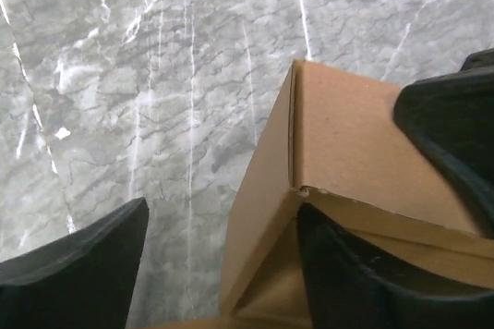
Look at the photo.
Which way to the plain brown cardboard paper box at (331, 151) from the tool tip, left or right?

right

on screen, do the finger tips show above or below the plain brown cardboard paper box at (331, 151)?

below

